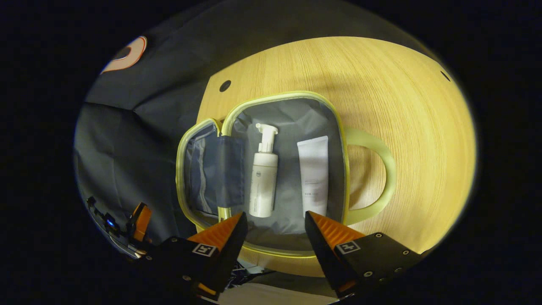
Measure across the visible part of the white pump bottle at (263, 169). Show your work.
Physical span ≈ 4.3 cm
Edges: (252, 169), (276, 171)
Span in pixels = √((276 − 252)² + (171 − 169)²) = 24 px
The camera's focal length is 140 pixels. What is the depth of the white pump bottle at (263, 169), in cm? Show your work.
Depth = focal length × physical span / span in pixels = 140 × 4.3 / 24 = 25.1 cm
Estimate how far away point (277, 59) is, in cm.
30.4
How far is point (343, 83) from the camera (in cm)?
22.7
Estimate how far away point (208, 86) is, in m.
0.435
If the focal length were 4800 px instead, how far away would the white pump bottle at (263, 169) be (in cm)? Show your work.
Depth = focal length × physical span / span in pixels = 4800 × 4.3 / 24 = 860.0 cm
